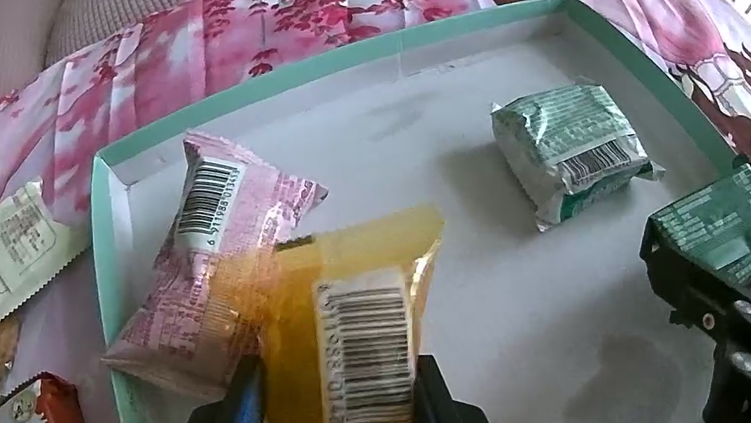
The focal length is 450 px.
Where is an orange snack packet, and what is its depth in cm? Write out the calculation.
Pixel: (360, 373)
Endpoints: (267, 370), (414, 373)
Span in pixels = sqrt((414 - 267)^2 + (373 - 370)^2) = 147 px
Physical span: about 3.6 cm
Distance = focal length * physical span / span in pixels = 450 * 3.6 / 147 = 11.0 cm
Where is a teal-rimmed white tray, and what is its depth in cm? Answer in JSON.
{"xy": [102, 278], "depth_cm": 17.0}
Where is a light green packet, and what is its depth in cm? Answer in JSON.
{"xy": [567, 151], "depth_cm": 16.4}
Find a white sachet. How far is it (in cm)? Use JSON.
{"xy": [19, 238], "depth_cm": 19.3}
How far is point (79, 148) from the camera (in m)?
0.247
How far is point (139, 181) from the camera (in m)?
0.223
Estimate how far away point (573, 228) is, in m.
0.178
